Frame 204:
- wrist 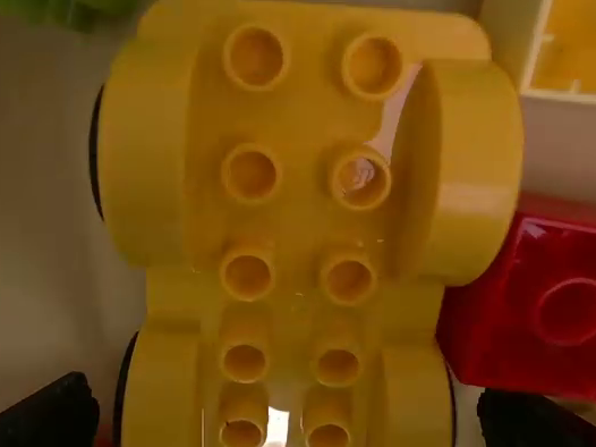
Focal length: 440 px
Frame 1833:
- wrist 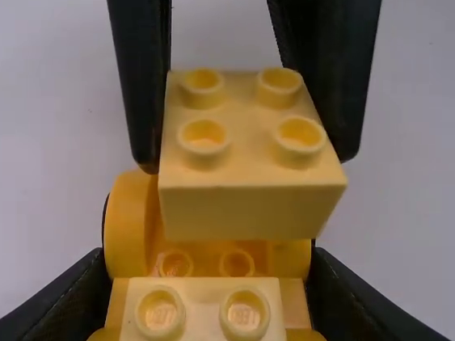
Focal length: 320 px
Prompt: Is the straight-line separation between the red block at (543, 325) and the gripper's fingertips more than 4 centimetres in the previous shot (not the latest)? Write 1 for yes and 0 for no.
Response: 1

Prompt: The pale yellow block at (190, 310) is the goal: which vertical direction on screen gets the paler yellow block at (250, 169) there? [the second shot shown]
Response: Down.

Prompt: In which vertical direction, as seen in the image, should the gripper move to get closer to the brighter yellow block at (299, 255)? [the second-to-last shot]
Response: Up.

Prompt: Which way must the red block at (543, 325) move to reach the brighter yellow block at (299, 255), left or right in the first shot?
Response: Left.

